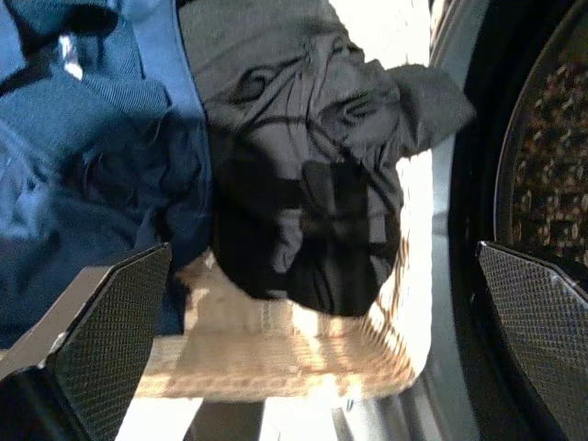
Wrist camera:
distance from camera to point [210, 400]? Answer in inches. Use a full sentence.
The camera is separated from point [210, 400] by 9.2 in.

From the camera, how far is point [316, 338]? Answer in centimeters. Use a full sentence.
Relative to the camera, point [316, 338] sits at a depth of 29.3 cm.

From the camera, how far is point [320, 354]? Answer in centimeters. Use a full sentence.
The distance from the camera to point [320, 354] is 27.8 cm.

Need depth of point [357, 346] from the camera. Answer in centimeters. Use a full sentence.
From the viewpoint of this photo, point [357, 346] is 28.3 cm away.

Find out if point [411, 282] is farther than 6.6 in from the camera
yes

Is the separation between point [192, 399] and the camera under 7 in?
no

